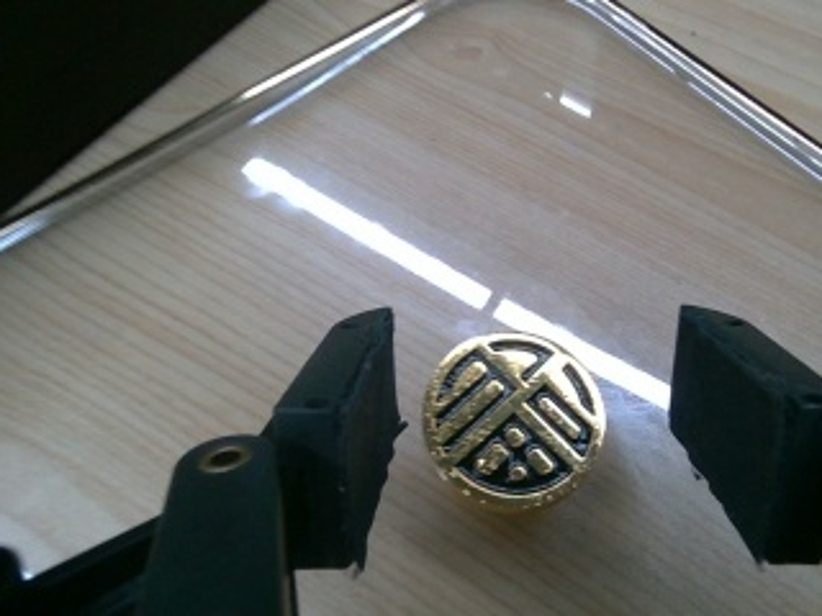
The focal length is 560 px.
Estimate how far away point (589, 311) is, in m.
0.143
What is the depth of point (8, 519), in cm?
11.7
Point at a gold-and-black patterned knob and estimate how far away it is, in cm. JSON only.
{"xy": [512, 404], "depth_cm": 12.2}
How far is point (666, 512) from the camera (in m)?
0.122
